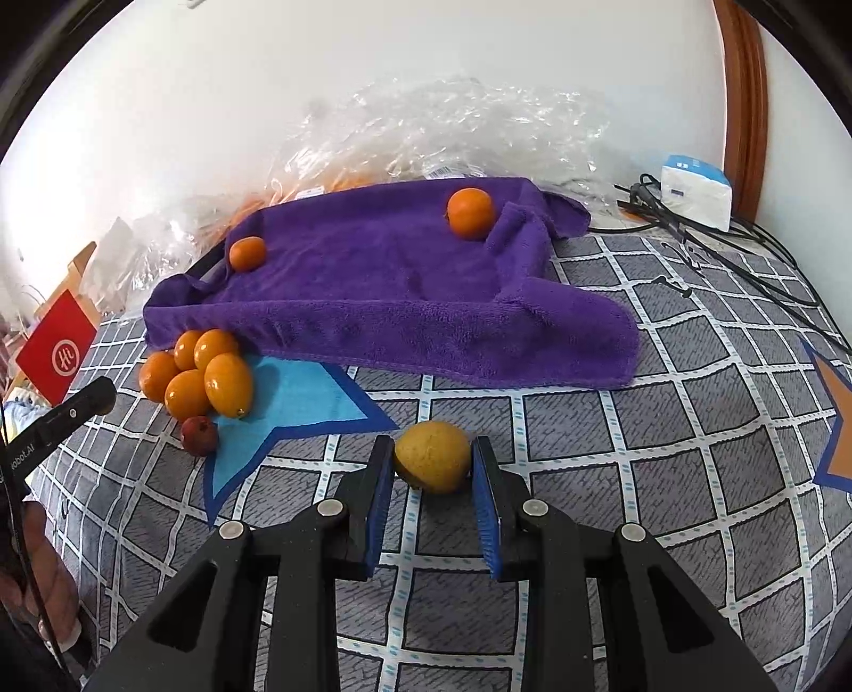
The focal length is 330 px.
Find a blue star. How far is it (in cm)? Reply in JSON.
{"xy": [298, 405], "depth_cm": 16.4}
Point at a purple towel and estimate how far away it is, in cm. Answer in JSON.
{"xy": [384, 282], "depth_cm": 22.0}
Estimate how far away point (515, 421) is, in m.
0.14
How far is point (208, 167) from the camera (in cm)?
41.3
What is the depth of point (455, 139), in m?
0.32
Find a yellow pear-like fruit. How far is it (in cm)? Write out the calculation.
Location: (433, 462)
Endpoints: (429, 492), (436, 420)
Apparent size = sqrt((436 - 429)^2 + (492 - 420)^2) = 72 px
Physical size ≈ 2.5 cm
Depth = focal length * physical size / apparent size = 330 * 2.5 / 72 = 11.5 cm
